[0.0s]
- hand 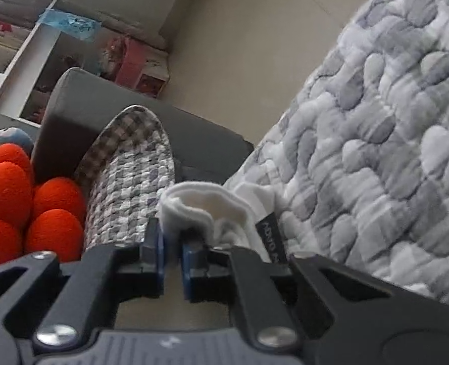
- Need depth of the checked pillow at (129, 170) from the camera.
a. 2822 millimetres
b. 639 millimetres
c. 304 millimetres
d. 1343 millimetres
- b.
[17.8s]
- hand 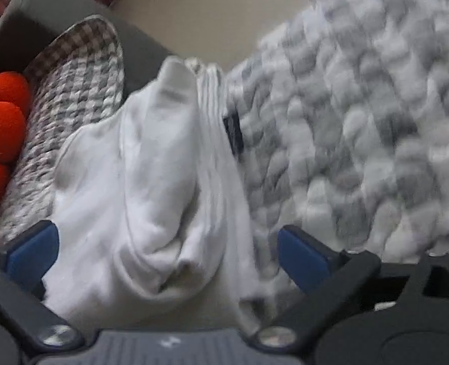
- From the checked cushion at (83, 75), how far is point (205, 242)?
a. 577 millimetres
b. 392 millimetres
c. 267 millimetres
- a.
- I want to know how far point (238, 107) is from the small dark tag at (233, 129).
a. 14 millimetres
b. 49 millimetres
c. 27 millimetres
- c.
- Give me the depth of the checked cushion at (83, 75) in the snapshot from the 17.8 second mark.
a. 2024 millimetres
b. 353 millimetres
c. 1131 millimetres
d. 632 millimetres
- d.
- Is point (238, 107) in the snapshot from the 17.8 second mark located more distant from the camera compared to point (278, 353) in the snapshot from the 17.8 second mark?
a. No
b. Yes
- b.
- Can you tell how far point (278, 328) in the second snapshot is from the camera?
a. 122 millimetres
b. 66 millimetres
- b.
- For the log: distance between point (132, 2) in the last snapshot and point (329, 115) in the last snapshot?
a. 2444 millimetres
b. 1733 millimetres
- b.
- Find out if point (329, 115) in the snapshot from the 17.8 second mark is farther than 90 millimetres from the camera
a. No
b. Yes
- b.
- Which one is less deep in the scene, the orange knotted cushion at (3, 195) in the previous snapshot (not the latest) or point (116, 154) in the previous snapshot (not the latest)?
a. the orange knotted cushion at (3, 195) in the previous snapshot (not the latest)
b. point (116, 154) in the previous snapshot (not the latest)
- a.
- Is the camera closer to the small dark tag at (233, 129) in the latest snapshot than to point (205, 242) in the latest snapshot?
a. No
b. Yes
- a.
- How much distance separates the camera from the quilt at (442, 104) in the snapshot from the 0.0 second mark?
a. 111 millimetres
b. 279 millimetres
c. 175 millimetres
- a.
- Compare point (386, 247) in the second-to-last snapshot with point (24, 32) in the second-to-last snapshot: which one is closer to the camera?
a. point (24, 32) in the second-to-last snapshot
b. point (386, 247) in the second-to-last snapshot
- b.
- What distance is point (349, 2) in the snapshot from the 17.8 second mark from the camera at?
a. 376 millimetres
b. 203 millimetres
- b.
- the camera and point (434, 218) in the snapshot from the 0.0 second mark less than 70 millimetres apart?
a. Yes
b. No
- b.
